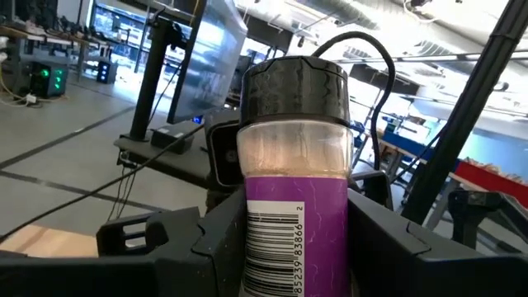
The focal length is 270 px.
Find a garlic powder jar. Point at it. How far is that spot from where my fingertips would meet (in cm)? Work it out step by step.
Where the fingertips would meet: pixel (290, 198), depth: about 11.0 cm
Garlic powder jar: pixel (294, 181), depth: about 8.6 cm
Ahead = object depth - fingertip depth = 8.6 - 11.0 = -2.4 cm
Right of the fingertips: about -0.1 cm
Down from the fingertips: about -0.9 cm
Distance = sqrt(ahead^2 + right^2 + down^2) = sqrt((-2.4)^2 + (-0.1)^2 + (-0.9)^2) = 2.6 cm
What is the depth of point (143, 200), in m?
2.32
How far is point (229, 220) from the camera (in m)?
0.08
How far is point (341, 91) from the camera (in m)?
0.10
